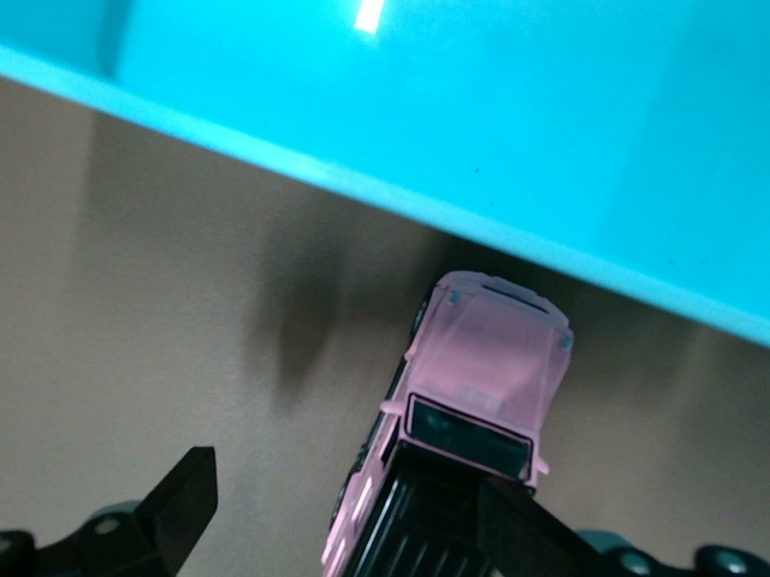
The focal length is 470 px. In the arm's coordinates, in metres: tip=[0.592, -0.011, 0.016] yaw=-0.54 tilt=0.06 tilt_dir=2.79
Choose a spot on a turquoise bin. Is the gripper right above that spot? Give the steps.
Turquoise bin: at (584, 137)
Spot straight below the gripper: (357, 459)
Error right in the image ≈ 0.083 m
Error up in the image ≈ 0.113 m
Image right, in the arm's axes = (cos(yaw), sin(yaw)) = (cos(-0.54), sin(-0.54)) = (0.858, -0.514)
Image up, in the arm's axes = (-sin(yaw), cos(yaw)) = (0.514, 0.858)
Move = error right * image right + error up * image up = 0.083 * (0.858, -0.514) + 0.113 * (0.514, 0.858) = (0.129, 0.054) m
Goal = tip + move = (0.592, -0.011) + (0.129, 0.054) = (0.721, 0.043) m
Length of the move = sqrt(0.129^2 + 0.054^2) = 0.140 m
Lined up (within 0.02 m)? 0.140 >= 0.02, so no
